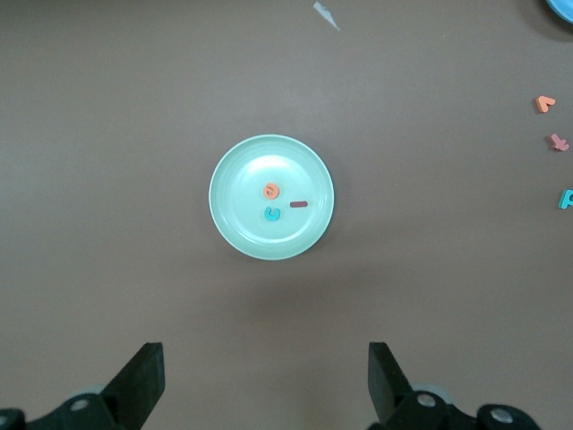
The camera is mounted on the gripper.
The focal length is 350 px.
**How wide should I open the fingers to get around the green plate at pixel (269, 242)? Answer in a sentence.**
I'd put it at 19.8 cm.

